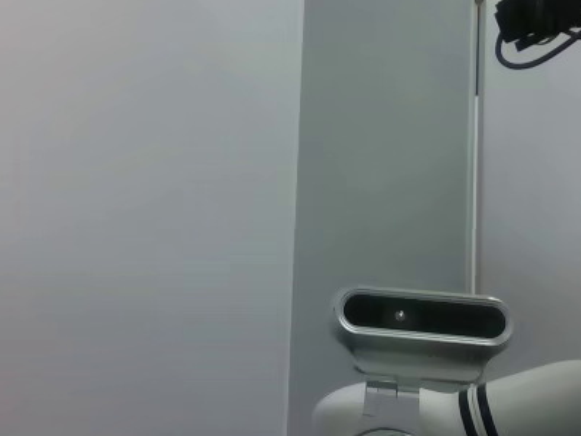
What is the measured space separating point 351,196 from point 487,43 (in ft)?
1.023

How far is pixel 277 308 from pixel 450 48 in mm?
726

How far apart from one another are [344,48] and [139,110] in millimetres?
681

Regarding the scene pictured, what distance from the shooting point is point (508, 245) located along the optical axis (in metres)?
1.335

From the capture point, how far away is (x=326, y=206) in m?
1.413

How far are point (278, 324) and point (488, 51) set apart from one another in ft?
2.402

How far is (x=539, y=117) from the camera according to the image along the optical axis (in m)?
1.356

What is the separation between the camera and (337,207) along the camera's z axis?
1.408 meters

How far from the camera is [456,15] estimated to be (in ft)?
4.586

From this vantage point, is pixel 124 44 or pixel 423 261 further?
pixel 423 261

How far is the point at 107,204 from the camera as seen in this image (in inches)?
31.91

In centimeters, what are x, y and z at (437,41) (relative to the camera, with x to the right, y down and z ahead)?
(23.1, -27.7, 140.1)

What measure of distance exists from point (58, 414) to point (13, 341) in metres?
0.075

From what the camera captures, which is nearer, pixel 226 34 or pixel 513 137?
pixel 226 34

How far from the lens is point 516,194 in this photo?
134.3 centimetres

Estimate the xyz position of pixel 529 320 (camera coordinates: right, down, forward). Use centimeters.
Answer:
(35.0, 15.0, 132.0)

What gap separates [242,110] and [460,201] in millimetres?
603

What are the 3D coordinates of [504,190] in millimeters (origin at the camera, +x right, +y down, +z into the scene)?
(321, -42, 1346)

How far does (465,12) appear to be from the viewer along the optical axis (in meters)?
1.393

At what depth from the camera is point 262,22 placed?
0.855 m

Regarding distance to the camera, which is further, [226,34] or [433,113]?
[433,113]
